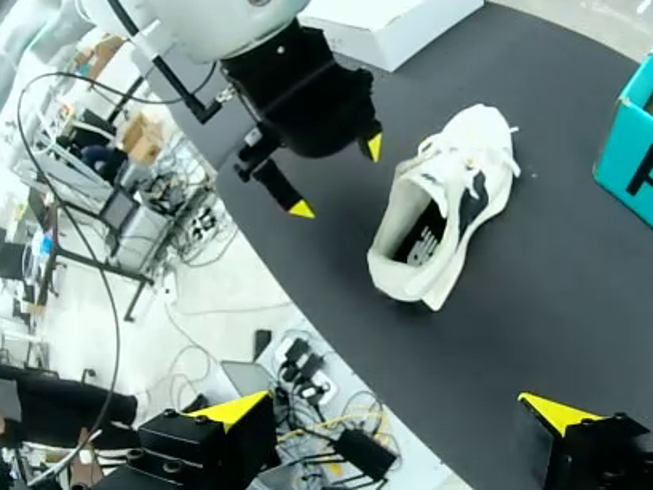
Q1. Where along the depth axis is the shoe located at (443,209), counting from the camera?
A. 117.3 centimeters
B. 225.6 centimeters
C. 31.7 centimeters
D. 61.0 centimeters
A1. C

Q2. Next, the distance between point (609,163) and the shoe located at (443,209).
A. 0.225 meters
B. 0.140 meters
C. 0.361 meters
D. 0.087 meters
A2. A

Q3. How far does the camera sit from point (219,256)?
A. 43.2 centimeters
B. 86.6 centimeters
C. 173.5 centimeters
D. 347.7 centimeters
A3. C

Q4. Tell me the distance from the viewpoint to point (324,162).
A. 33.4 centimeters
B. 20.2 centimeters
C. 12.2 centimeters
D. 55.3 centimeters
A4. D

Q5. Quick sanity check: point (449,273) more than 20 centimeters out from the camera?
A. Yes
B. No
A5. A

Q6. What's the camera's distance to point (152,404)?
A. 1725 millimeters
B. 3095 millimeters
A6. A

